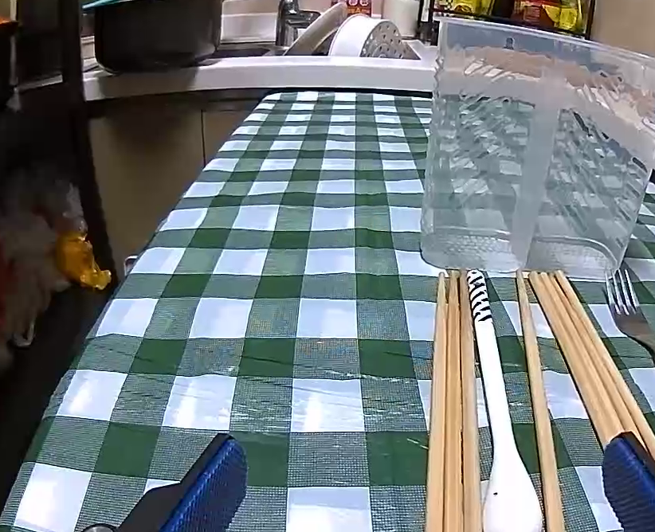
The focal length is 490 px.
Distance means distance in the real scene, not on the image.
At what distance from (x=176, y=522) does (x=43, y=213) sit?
88.1cm

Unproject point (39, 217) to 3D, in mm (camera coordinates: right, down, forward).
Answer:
(-533, -95, 783)

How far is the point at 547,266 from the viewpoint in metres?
0.29

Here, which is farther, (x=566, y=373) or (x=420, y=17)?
(x=420, y=17)

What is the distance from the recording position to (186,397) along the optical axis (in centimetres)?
21.1

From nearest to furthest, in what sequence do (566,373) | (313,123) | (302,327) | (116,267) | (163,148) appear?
(566,373)
(302,327)
(313,123)
(163,148)
(116,267)

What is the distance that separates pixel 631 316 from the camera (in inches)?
9.96

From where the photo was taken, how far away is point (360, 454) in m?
0.18

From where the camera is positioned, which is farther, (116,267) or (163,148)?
(116,267)

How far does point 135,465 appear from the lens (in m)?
0.18

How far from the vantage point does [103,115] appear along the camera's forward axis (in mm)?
757

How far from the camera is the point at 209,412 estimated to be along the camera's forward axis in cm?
20.4

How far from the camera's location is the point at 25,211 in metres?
0.76

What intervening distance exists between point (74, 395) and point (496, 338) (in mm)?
216

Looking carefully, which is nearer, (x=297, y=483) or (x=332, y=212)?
(x=297, y=483)

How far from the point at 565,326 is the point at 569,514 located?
0.12 meters

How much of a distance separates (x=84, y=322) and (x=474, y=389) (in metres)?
0.77

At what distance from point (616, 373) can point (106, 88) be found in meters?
0.80

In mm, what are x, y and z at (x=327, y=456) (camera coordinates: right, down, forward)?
(-2, 75, 184)

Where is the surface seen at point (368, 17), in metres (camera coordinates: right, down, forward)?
(0.058, -0.469, 0.843)

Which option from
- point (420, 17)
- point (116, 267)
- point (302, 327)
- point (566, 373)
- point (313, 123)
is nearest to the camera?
point (566, 373)

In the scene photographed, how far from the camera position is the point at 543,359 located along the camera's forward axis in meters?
0.23

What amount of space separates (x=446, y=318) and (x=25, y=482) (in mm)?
224
